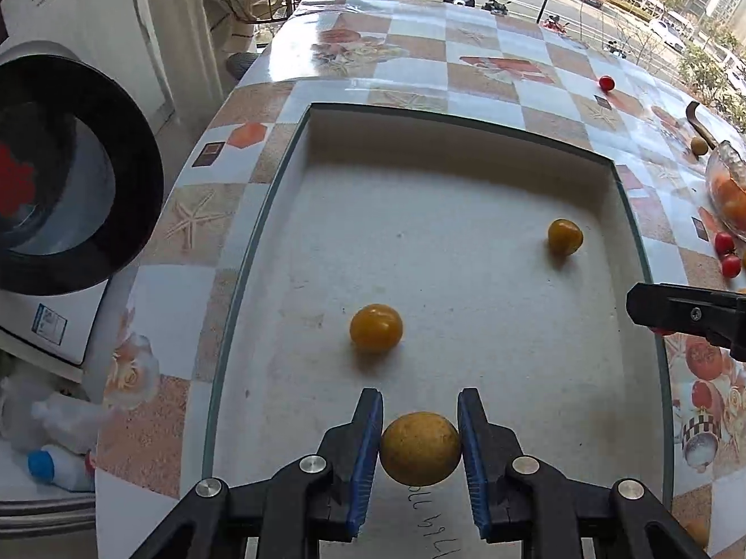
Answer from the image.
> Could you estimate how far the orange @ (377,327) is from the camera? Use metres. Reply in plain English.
It's 0.151 metres away.
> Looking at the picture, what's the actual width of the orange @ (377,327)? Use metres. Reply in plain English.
0.023 metres wide.
